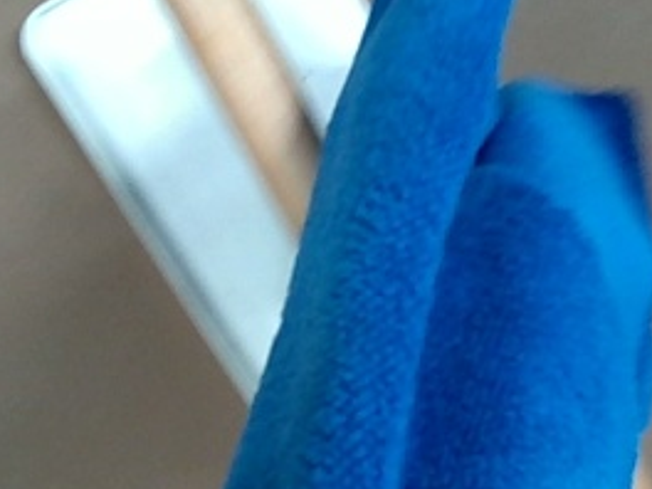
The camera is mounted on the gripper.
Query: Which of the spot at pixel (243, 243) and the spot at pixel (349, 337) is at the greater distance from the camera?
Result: The spot at pixel (243, 243).
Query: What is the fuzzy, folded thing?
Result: A cloth
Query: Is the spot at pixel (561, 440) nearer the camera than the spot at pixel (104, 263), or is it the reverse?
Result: The spot at pixel (561, 440).
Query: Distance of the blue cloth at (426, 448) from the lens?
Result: Roughly 0.133 metres.
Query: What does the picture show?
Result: A fuzzy blue cloth is in front of a shiny silvery-white object with a tan strip, against a plain brownish surface.
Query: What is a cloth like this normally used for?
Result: Wiping or drying things
